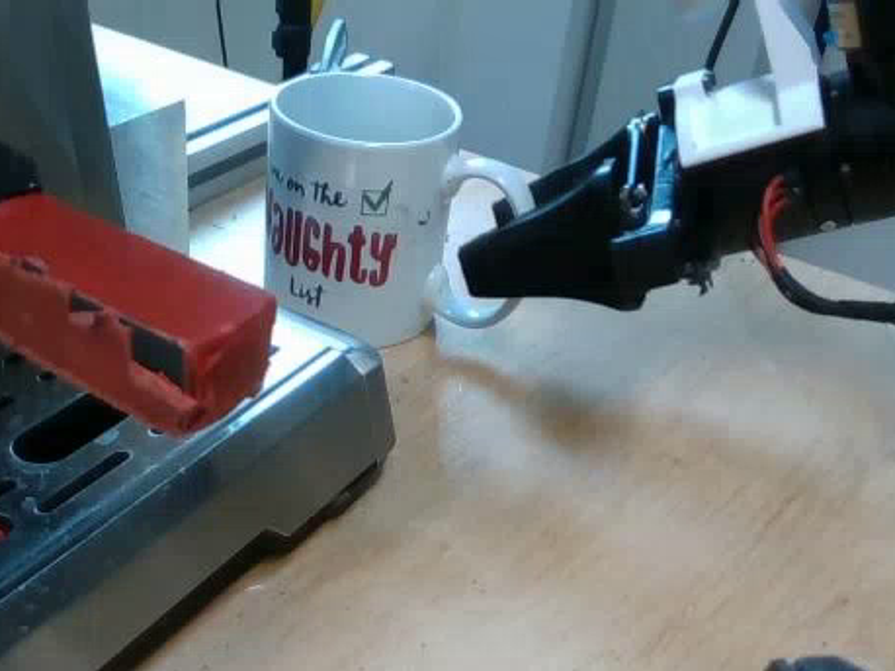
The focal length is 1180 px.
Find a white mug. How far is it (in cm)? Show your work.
Position in the image: (362, 206)
Opposite edges: (393, 343), (405, 80)
Span in pixels = √((405 − 393)² + (343 − 80)²) = 263 px
Physical span ≈ 11.7 cm
Depth = focal length × physical span / span in pixels = 1180 × 11.7 / 263 = 52.5 cm
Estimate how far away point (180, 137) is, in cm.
53.7
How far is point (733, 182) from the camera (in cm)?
40.1
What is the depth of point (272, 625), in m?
0.39
